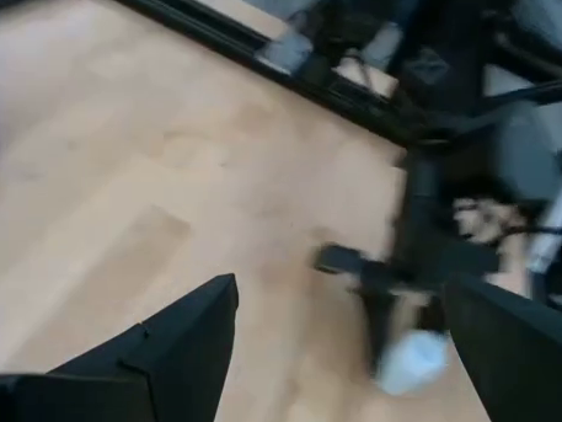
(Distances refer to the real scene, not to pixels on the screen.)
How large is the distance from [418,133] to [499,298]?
0.286 meters

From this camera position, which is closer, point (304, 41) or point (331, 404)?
point (331, 404)

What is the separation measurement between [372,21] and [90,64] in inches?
13.83

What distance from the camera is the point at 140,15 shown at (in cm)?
60.5

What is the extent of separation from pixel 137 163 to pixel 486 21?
359 millimetres

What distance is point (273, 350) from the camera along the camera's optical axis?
13.50 inches

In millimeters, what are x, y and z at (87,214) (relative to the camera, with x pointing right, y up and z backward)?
(-177, -4, -376)

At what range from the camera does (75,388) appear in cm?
4.4

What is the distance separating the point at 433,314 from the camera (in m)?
0.323

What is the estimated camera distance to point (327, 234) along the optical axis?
1.446 feet

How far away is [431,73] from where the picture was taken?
1.110 feet

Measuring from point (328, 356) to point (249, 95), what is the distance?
0.368 meters

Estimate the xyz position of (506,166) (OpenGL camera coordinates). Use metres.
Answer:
(0.157, 0.031, -0.268)

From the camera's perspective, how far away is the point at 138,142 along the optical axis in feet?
1.471

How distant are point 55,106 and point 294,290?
1.075 ft

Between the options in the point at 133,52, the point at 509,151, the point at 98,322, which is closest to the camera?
the point at 509,151

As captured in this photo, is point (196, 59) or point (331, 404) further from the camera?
point (196, 59)

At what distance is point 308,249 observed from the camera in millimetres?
421

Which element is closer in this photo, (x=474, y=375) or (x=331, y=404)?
(x=474, y=375)

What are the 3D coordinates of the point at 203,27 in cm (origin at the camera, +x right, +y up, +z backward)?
(-11.5, 27.4, -60.3)

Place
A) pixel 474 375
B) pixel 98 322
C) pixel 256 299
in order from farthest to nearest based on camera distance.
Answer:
1. pixel 256 299
2. pixel 98 322
3. pixel 474 375

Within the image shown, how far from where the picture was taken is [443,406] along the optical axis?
13.81 inches

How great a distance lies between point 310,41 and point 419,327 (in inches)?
15.95
